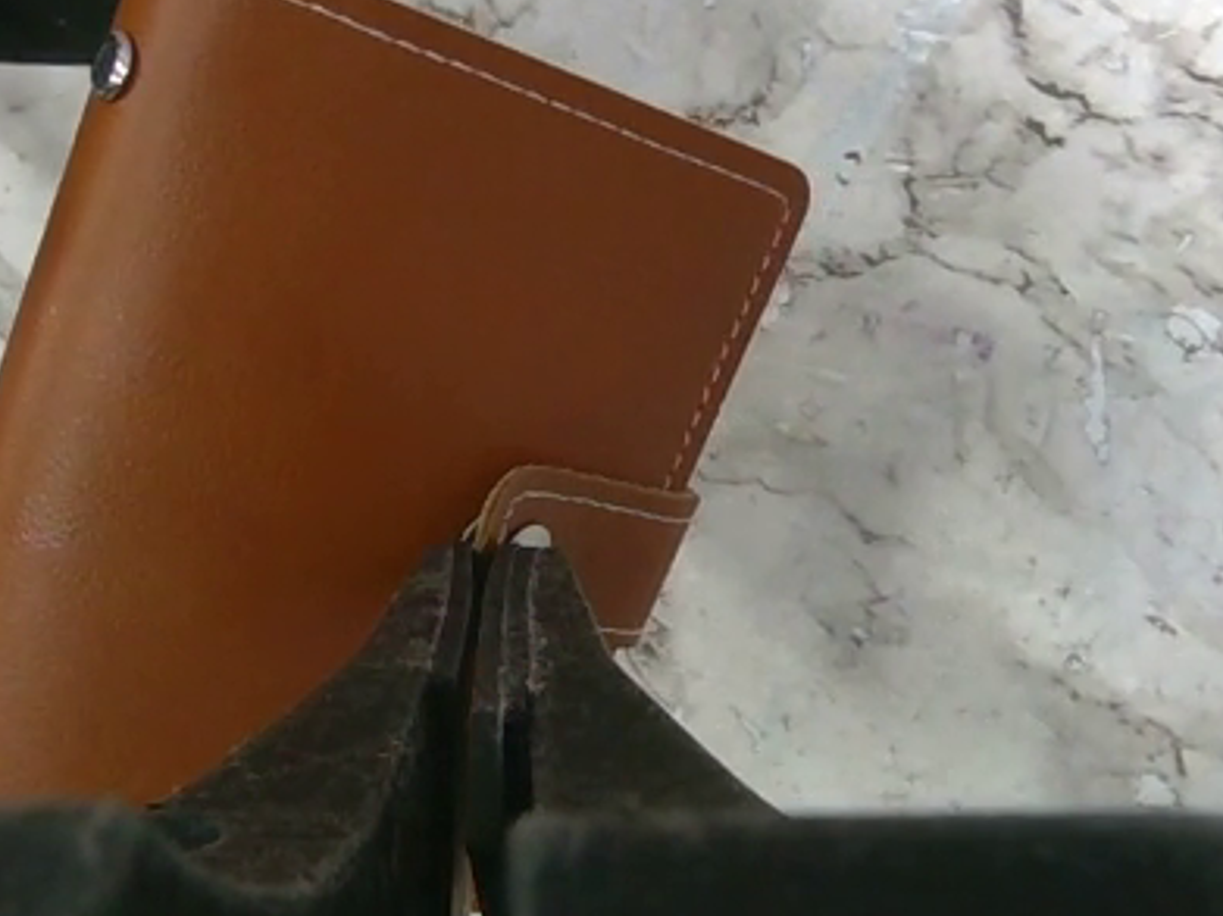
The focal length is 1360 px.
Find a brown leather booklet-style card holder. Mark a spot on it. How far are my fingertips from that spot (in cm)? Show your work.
Where the fingertips would meet: pixel (494, 570), depth ≈ 14.9 cm
Brown leather booklet-style card holder: pixel (405, 270), depth ≈ 13.8 cm
Forward = object depth - fingertip depth = 13.8 - 14.9 = -1.1 cm
Right of the fingertips ≈ -0.9 cm
Down from the fingertips ≈ -3.2 cm
Total distance = sqrt(forward^2 + right^2 + down^2) = sqrt((-1.1)^2 + (-0.9)^2 + (-3.2)^2) = 3.5 cm
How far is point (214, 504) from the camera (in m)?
0.141
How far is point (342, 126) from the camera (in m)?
0.132
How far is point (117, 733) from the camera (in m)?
0.145
